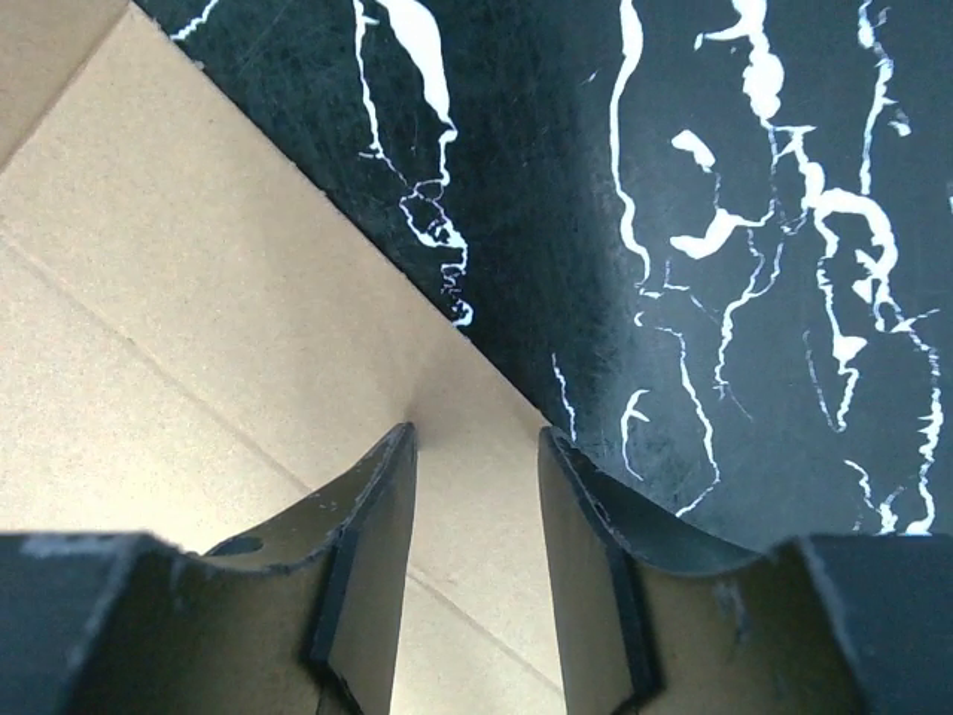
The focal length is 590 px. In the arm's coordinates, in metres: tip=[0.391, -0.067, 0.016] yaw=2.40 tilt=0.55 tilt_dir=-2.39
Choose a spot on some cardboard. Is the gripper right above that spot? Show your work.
Cardboard: at (213, 343)
Going straight down, the gripper lands at: (474, 430)
Error right in the image ~ -0.065 m
Error up in the image ~ 0.026 m
Image right, in the arm's axes = (cos(yaw), sin(yaw)) = (cos(2.40), sin(2.40)) = (-0.737, 0.675)
Image up, in the arm's axes = (-sin(yaw), cos(yaw)) = (-0.675, -0.737)
Move = error right * image right + error up * image up = -0.065 * (-0.737, 0.675) + 0.026 * (-0.675, -0.737) = (0.030, -0.063) m
Target = tip + move = (0.391, -0.067) + (0.030, -0.063) = (0.421, -0.130) m
Distance to move = sqrt(0.030**2 + (-0.063)**2) = 0.070 m
Lined up (within 0.02 m)? 0.070 >= 0.02, so no
